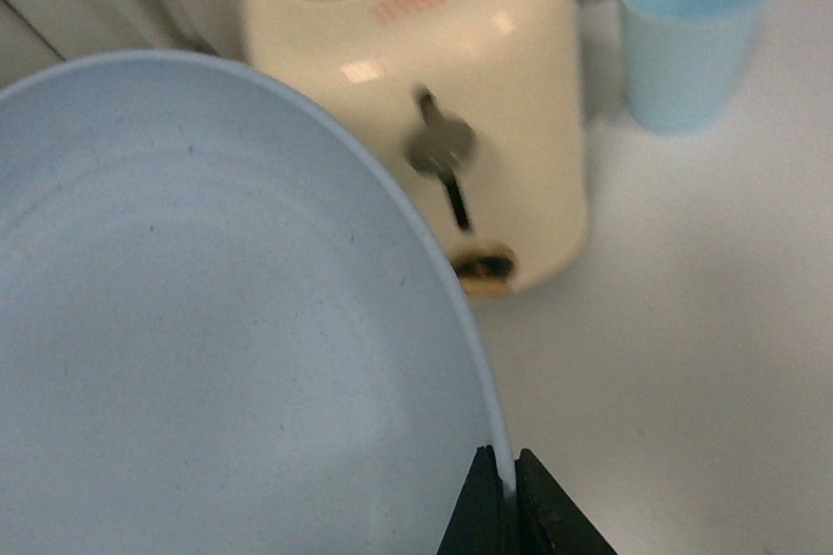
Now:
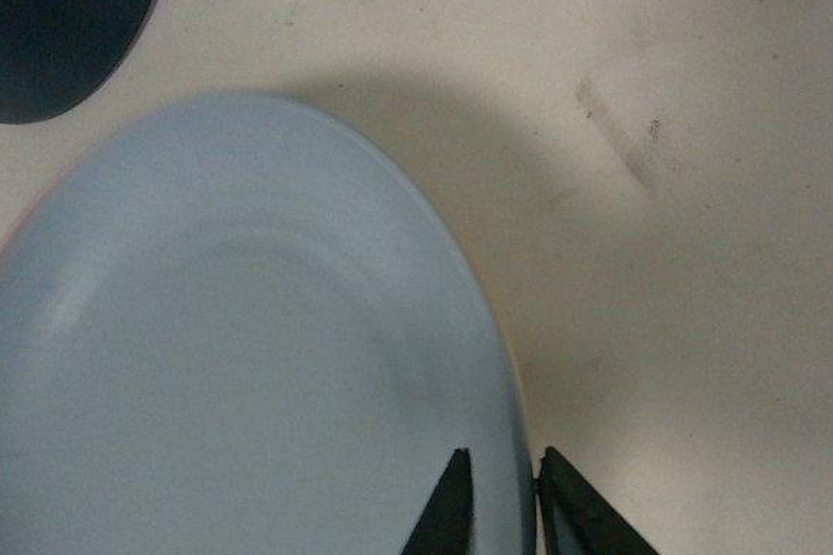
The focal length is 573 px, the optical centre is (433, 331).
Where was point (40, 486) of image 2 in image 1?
out of view
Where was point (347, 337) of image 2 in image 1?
out of view
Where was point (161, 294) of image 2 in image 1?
out of view
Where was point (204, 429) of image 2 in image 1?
out of view
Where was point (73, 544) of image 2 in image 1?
out of view
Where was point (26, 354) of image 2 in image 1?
out of view
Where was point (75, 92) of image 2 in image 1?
out of view
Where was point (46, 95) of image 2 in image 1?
out of view
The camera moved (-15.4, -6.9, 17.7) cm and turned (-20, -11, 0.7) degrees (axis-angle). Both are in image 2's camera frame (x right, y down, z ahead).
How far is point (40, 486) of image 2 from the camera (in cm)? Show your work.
In image 1: out of view, so can't triangulate
Depth ≈ 18.8 cm
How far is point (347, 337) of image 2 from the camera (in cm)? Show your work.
In image 1: out of view, so can't triangulate
Depth ≈ 14.6 cm
